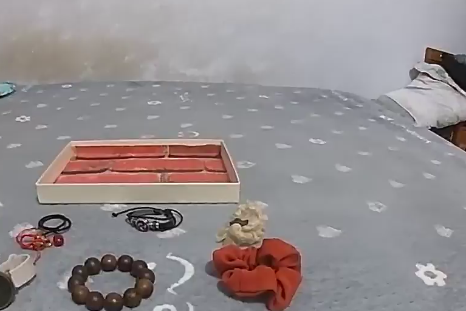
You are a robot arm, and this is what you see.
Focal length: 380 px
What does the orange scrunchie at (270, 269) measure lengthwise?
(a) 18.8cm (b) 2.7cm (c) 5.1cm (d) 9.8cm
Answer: (d)
